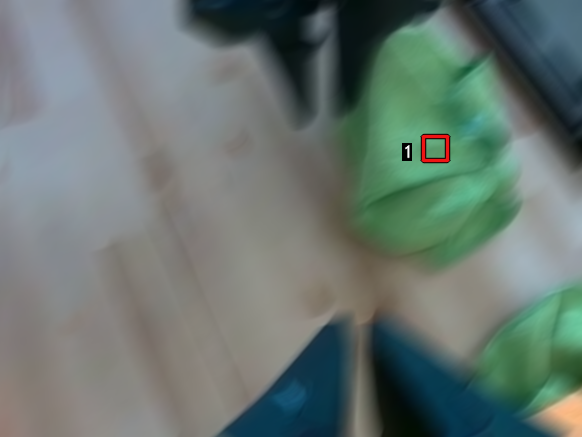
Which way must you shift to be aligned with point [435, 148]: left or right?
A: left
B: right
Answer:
B
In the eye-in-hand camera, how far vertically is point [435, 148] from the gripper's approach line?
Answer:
1.0 cm up
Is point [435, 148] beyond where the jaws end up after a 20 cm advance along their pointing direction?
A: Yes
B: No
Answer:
A
